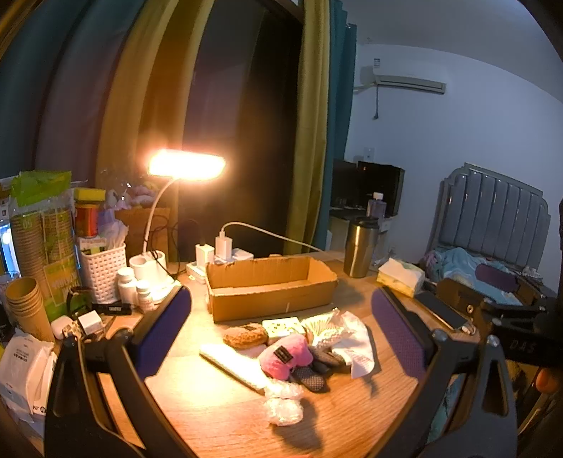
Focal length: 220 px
Query: closer one? the white basket located at 103,273 / pixel 239,229
Result: the white basket located at 103,273
Query: How far into the scene is the lit desk lamp located at 185,166, counting from the camera (centimetres)?
Result: about 30.2 centimeters
Query: For this image, determine the depth of pixel 267,206. Measure in centimetres.
Result: about 118.5 centimeters
Query: does the white paper towel located at 355,344 sit closer to the lens than pixel 270,246 does
Reply YES or NO.
Result: YES
